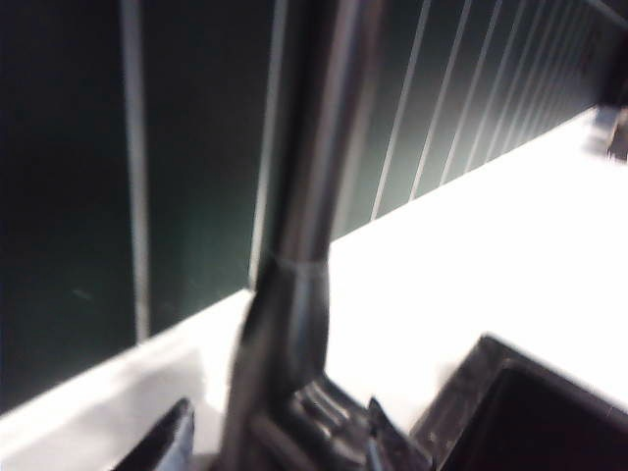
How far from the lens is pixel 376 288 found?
0.425 m

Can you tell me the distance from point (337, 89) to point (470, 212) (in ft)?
1.648

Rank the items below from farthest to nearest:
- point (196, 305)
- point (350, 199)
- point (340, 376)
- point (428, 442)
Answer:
1. point (350, 199)
2. point (340, 376)
3. point (428, 442)
4. point (196, 305)

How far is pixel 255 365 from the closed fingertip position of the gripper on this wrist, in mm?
92

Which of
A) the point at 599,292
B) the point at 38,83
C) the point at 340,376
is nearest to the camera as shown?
the point at 38,83

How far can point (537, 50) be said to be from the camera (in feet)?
1.916

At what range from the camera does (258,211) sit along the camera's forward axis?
0.265 m

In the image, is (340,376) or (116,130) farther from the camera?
(340,376)

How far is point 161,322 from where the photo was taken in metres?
0.239

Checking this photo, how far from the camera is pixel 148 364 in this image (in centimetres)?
23.2

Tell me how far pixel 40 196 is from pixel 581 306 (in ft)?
1.615

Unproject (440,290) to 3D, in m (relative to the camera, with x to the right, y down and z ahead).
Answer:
(0.117, 0.054, 0.445)

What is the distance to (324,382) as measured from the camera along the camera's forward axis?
19.3 cm

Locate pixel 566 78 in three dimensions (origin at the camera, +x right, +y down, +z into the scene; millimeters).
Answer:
(434, -282, 796)

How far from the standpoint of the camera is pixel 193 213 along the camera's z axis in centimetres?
22.4

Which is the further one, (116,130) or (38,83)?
(116,130)

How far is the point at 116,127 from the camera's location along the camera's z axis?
0.173 meters

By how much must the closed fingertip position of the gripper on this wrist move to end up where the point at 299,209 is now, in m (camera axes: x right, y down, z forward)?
(0.001, -0.047, 0.062)

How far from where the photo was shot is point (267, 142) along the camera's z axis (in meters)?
0.245

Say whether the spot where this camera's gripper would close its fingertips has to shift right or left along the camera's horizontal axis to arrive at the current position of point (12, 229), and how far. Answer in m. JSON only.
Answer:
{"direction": "left", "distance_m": 0.101}

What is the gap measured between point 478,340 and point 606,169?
839mm

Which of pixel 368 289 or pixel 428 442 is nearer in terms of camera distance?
pixel 428 442

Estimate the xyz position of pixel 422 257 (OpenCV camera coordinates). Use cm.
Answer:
(11.1, 2.3, 49.6)

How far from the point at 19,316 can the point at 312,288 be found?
0.115 m

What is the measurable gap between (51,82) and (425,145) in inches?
13.17

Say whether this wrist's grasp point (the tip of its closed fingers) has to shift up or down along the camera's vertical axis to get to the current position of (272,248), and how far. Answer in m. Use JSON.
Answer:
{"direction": "up", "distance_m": 0.033}

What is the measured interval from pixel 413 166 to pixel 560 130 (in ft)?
2.451
